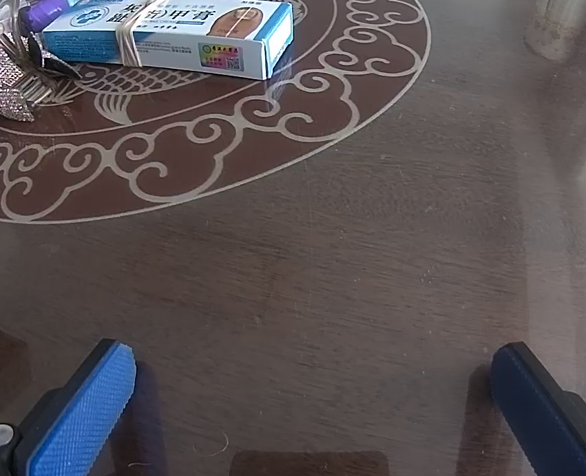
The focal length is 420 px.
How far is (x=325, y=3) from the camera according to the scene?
0.767 feet

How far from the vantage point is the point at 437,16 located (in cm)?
22.7

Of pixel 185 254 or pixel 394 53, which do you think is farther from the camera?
pixel 394 53

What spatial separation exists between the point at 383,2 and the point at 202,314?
22.3 centimetres

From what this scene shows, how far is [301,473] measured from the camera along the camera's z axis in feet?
0.323

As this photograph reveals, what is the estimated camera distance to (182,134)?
0.555 ft

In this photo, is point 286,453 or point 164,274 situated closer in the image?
point 286,453

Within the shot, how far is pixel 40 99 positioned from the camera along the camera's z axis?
7.41 inches

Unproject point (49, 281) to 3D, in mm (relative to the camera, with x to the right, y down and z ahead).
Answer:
(-86, 16, 132)

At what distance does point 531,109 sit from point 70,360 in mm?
220

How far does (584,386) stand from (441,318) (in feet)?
0.177

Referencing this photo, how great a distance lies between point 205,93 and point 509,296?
0.152 metres

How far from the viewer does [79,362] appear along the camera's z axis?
0.116 meters

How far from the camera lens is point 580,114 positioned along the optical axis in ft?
0.573

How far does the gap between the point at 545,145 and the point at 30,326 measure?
0.218 metres

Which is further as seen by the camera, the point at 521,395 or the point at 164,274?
the point at 164,274

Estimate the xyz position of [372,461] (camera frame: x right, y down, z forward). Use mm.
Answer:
(20, 59, 99)

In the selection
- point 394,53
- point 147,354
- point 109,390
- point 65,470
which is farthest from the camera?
point 394,53

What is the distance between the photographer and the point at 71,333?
4.77 inches

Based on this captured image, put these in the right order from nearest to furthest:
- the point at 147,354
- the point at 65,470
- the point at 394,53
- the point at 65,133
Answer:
the point at 65,470 < the point at 147,354 < the point at 65,133 < the point at 394,53

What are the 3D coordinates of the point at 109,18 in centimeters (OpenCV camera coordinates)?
(-10.1, -11.7, 19.1)

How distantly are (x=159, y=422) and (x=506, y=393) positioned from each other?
0.095m

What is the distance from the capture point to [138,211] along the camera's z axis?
0.483 feet
